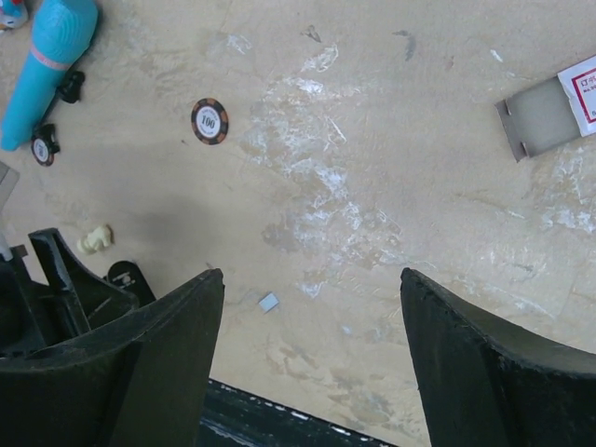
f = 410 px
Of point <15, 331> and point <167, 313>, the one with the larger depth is point <15, 331>.
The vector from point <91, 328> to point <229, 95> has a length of 0.224 m.
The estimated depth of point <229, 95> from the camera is 0.342 m.
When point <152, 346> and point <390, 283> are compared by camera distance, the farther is point <390, 283>.
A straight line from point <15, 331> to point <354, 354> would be 0.263 m long.
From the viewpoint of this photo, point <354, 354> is 0.354 m away.
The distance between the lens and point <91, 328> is 0.337 m.
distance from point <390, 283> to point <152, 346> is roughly 0.253 m
